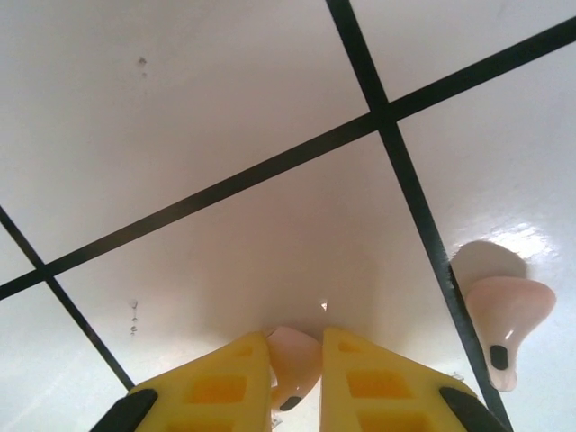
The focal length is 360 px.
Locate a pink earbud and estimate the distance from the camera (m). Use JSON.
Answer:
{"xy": [295, 358], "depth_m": 0.087}

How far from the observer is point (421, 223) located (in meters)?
0.078

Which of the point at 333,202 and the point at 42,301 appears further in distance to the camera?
the point at 42,301

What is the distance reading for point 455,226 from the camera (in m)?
0.077

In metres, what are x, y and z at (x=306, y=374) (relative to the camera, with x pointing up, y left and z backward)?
(-0.038, -0.005, -0.087)

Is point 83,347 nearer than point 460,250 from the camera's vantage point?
No

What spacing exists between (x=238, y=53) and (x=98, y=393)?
0.114 metres

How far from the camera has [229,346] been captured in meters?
0.080

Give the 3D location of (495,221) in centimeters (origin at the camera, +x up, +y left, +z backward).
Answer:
(0.0, -4.4, -7.5)

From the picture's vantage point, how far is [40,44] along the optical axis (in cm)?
7.7

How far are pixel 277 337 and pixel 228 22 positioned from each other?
2.82 inches

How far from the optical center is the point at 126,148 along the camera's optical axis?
0.082m

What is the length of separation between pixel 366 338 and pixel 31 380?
11.2 centimetres

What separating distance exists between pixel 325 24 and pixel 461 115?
32 mm

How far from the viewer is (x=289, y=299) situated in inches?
3.57

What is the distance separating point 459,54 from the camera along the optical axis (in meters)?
0.065

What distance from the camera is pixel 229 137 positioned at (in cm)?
7.8
